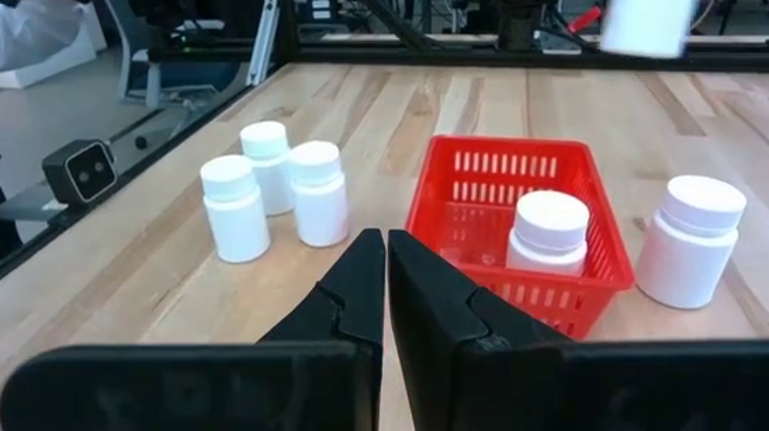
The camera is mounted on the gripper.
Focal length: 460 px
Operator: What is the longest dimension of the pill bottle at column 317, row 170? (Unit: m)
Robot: 0.078 m
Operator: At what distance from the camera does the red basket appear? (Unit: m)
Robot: 0.357 m
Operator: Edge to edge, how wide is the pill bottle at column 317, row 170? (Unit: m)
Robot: 0.037 m
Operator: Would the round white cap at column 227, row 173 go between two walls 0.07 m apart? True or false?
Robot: true
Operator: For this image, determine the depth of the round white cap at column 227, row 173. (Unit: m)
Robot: 0.307 m
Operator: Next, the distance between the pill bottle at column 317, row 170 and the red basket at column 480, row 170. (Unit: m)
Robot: 0.132 m
